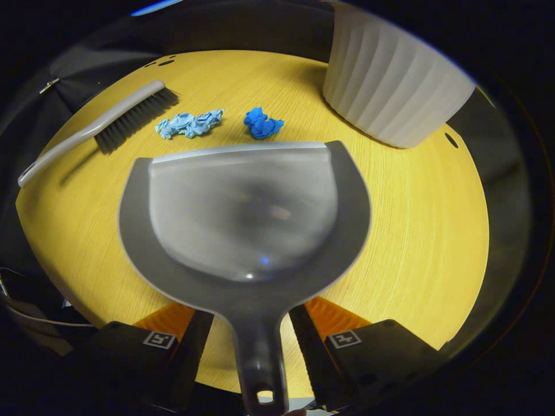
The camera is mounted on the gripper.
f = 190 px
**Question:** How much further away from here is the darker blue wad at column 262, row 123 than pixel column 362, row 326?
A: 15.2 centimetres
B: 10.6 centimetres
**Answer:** B

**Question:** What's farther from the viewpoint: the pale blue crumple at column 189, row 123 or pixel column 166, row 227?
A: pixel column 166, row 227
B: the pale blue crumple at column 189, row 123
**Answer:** B

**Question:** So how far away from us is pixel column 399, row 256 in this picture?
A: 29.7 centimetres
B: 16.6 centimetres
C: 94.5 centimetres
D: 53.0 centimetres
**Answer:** B

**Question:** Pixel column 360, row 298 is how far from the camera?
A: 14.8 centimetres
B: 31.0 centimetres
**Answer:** A

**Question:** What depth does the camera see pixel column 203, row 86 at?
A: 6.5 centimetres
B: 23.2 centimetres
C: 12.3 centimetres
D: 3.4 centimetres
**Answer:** B

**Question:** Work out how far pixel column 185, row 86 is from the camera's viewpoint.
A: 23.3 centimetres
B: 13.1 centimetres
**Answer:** A

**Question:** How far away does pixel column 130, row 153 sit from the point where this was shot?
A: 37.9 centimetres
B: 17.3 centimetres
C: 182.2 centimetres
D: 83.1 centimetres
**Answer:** B

